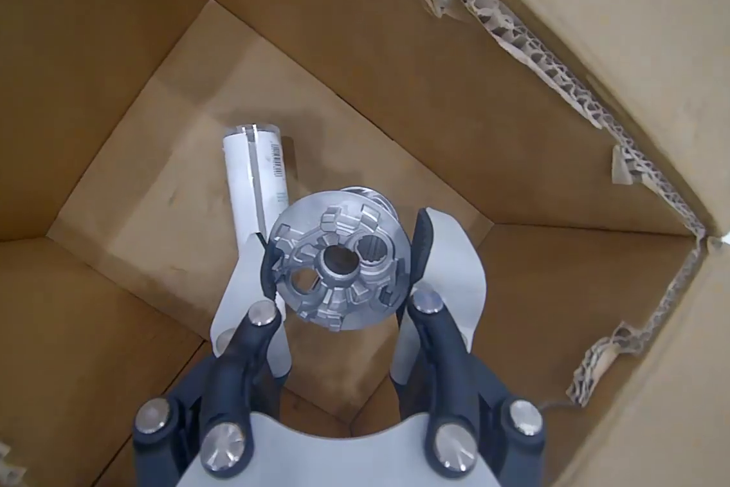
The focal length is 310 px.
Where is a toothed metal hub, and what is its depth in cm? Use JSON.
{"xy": [337, 267], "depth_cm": 11.3}
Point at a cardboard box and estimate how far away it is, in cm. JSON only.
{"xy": [466, 42], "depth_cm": 11.6}
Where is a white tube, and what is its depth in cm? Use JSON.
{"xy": [256, 170], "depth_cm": 20.0}
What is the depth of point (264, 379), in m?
0.080
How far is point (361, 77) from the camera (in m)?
0.194
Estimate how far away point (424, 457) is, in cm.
5.9
